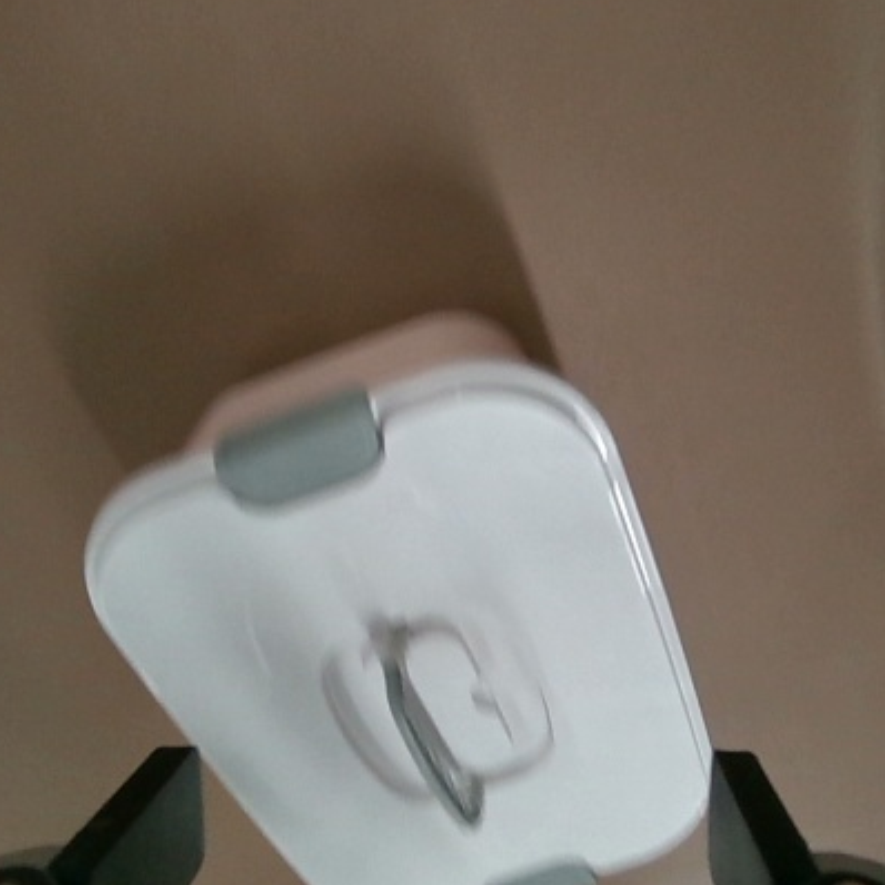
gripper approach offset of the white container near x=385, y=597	8.7 inches.
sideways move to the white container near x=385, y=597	Left by 1.8 inches.
